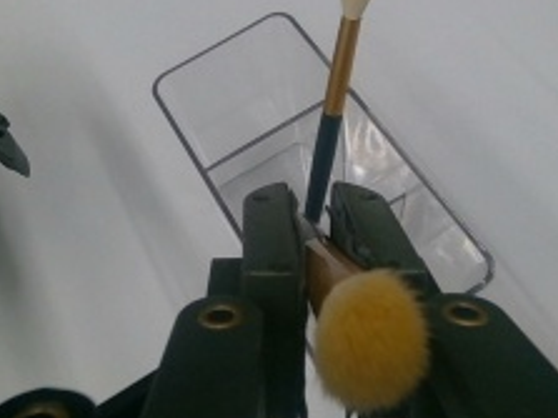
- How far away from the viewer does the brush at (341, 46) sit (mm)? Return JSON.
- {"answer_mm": 179}
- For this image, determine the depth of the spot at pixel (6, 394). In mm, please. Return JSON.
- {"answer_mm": 271}
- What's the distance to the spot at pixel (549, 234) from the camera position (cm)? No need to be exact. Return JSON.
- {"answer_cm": 27}
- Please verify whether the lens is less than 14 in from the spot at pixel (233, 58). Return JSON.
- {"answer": true}
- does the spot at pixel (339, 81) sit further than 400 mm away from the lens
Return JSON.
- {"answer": false}
